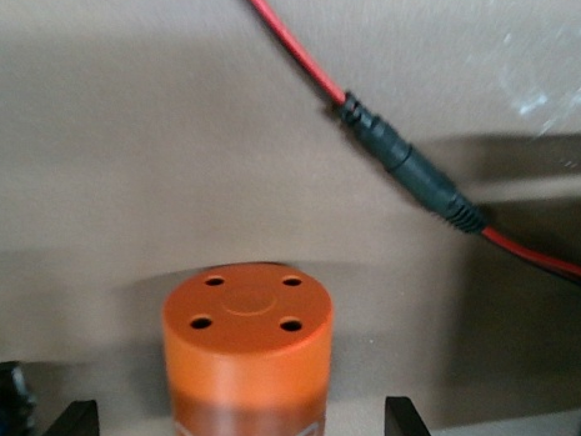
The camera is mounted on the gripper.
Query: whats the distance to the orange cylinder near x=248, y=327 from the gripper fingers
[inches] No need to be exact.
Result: 2 inches
